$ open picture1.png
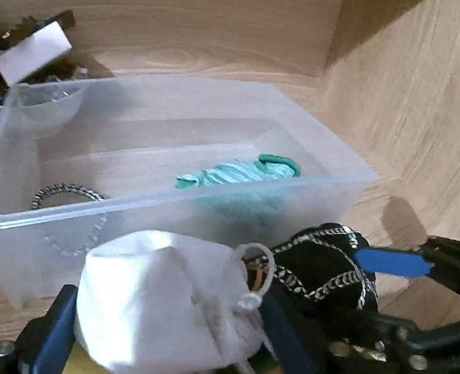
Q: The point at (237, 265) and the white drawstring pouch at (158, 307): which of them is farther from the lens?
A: The point at (237, 265).
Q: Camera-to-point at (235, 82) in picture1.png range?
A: 28.4cm.
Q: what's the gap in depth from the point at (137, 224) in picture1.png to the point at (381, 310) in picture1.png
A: 7.2cm.
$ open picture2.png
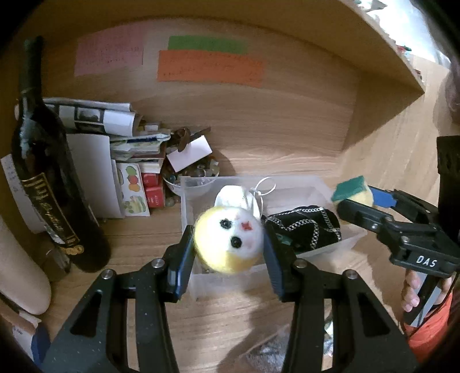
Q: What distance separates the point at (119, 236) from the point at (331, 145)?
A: 56.7cm.
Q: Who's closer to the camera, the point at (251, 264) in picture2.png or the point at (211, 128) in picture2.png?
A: The point at (251, 264) in picture2.png.
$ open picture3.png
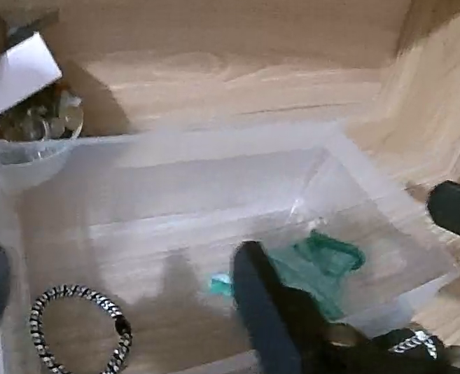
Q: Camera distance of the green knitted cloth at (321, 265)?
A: 29.2cm.
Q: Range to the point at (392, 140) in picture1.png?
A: 40.9cm.
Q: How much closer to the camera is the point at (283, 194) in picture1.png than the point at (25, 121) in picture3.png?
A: 9.9cm.
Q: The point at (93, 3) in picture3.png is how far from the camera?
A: 30.4cm.
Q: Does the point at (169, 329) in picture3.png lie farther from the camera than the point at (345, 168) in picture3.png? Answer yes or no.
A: No.
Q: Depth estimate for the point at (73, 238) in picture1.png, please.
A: 11.5cm.
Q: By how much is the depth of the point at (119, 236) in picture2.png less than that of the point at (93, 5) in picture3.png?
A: 7.1cm.
